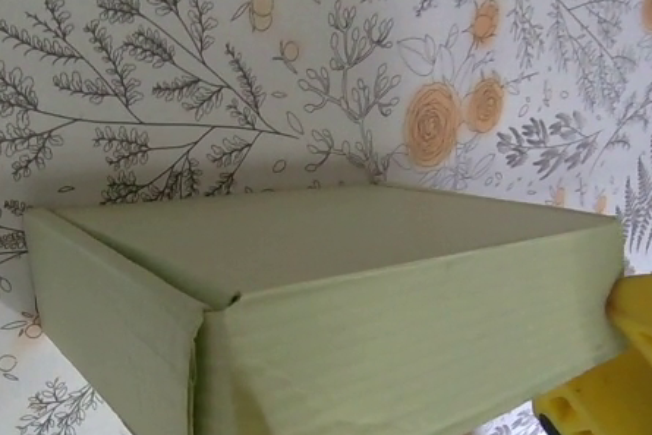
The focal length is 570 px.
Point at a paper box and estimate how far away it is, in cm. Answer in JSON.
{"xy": [258, 331], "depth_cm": 9.8}
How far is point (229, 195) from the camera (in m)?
0.21
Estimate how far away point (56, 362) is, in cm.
18.9
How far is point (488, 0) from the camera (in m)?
0.26
